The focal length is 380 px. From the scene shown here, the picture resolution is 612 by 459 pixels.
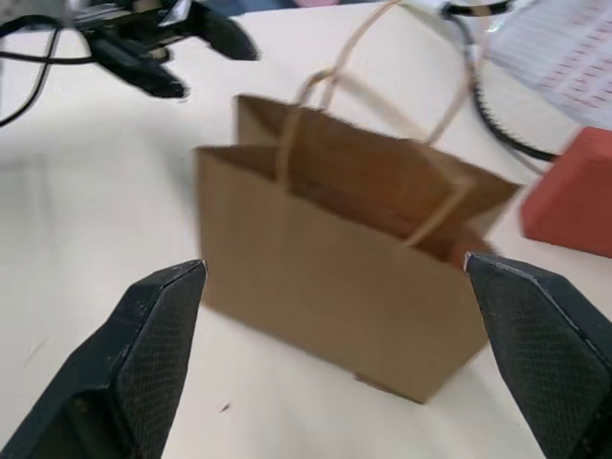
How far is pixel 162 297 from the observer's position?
73 millimetres

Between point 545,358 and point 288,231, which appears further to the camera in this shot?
point 288,231

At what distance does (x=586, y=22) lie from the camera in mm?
591

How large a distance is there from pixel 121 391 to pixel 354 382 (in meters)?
0.256

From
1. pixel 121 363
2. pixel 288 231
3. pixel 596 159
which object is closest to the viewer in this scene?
pixel 121 363

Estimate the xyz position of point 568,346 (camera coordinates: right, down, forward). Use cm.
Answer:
(4.6, 2.0, 6.5)

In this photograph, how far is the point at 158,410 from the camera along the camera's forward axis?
6.9 cm

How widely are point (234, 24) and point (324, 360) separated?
0.871ft

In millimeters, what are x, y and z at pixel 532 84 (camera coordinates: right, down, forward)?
(410, -260, 661)

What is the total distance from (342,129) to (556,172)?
312 mm

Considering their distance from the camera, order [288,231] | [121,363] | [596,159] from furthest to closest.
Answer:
1. [596,159]
2. [288,231]
3. [121,363]

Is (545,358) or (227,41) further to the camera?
(227,41)

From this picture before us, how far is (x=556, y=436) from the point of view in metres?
0.068

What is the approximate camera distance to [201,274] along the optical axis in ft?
0.323

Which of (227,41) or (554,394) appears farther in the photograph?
(227,41)

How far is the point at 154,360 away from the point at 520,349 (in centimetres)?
7.4

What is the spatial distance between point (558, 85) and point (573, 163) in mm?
348

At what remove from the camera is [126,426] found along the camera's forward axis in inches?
2.44

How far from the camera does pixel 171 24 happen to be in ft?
0.923

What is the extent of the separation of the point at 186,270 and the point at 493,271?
73 millimetres

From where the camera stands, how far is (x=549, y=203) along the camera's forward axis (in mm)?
409

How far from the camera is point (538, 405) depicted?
7.3 cm

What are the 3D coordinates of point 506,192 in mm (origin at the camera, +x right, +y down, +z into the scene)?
(113, -21, 207)
